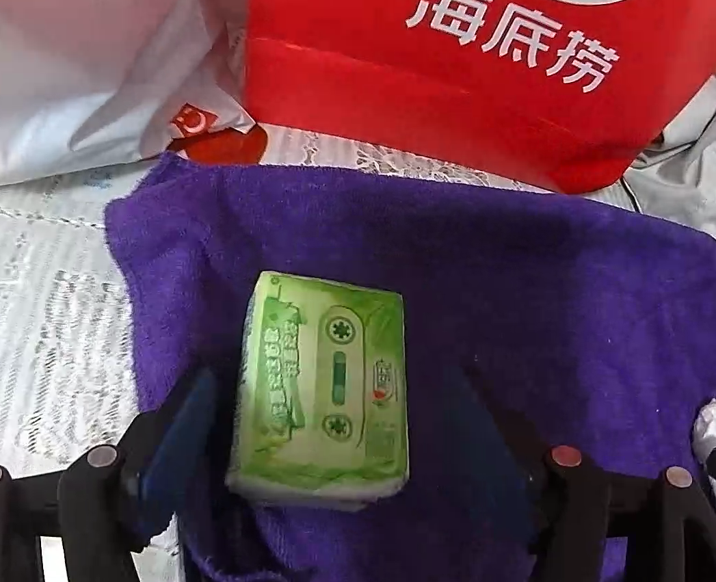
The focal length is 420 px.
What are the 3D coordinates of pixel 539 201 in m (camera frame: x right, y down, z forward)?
(0.085, -0.040, 0.180)

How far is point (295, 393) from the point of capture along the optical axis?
0.407 feet

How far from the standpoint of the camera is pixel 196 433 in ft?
0.309

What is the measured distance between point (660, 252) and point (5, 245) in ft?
1.176

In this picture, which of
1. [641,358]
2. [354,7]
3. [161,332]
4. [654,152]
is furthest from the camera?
[654,152]

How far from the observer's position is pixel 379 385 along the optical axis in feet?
0.437

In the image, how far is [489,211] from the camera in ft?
0.570

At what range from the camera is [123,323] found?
0.483ft

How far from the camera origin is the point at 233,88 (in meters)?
0.192

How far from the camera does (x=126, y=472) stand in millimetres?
68

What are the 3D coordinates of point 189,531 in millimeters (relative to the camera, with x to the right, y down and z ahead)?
(-46, 69, 98)

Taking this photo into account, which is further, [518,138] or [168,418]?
[518,138]

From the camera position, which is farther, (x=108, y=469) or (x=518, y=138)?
(x=518, y=138)

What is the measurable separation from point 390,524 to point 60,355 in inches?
5.61

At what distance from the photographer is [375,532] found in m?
0.136

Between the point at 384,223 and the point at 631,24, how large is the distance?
0.468 ft

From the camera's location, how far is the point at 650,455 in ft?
0.581

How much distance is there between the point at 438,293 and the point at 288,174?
0.267ft

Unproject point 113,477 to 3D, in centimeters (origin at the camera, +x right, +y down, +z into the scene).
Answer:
(-4.7, 3.7, 6.6)

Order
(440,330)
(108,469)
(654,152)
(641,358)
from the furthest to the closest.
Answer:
(654,152), (641,358), (440,330), (108,469)

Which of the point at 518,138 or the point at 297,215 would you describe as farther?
the point at 518,138

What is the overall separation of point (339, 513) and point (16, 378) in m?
0.137

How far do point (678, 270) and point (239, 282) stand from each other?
271 millimetres
